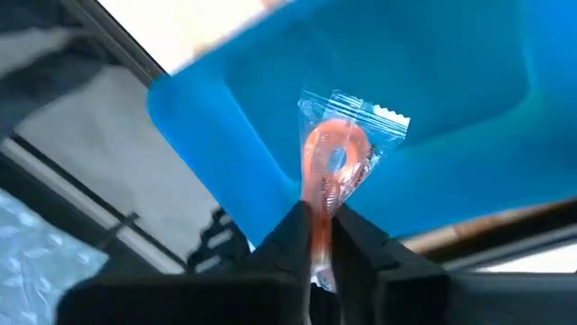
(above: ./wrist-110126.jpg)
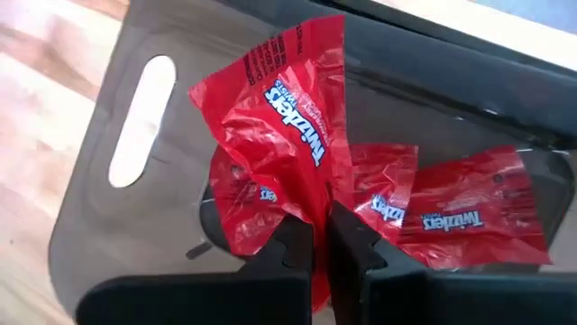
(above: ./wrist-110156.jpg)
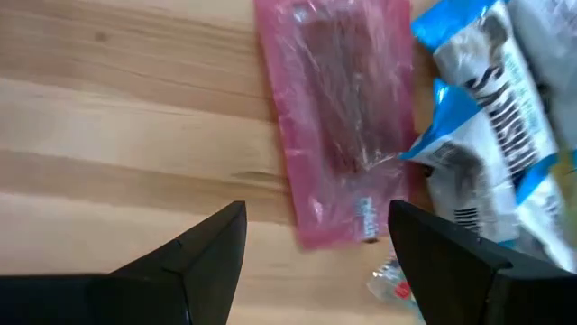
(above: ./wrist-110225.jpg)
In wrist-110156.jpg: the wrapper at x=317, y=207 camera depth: 9.0 centimeters
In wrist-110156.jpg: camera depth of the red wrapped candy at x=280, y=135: 8.8 centimeters
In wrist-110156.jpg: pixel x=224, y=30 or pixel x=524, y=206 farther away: Pixel x=224, y=30
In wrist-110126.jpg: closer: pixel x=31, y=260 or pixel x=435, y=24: Pixel x=435, y=24
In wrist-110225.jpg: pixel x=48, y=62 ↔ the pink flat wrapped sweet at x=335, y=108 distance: 10.6 centimeters
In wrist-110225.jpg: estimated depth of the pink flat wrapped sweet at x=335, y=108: 11.4 centimeters
